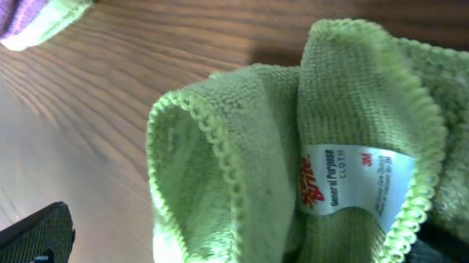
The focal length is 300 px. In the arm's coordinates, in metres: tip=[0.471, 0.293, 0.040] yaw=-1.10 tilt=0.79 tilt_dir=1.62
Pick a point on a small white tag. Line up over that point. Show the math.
Small white tag: at (354, 175)
Spot straight below the gripper: (222, 217)
Offset right in the image ~ 0.035 m
Offset up in the image ~ 0.018 m
Image right, in the arm's axes = (cos(yaw), sin(yaw)) = (cos(-1.10), sin(-1.10)) = (0.454, -0.891)
Image up, in the arm's axes = (-sin(yaw), cos(yaw)) = (0.891, 0.454)
Move = offset right * image right + offset up * image up = 0.035 * (0.454, -0.891) + 0.018 * (0.891, 0.454) = (0.032, -0.023) m
Target = tip + move = (0.471, 0.293) + (0.032, -0.023) = (0.503, 0.270) m
Length of the move = sqrt(0.032**2 + (-0.023)**2) = 0.039 m
Already lined up (within 0.02 m)? 0.039 >= 0.02, so no
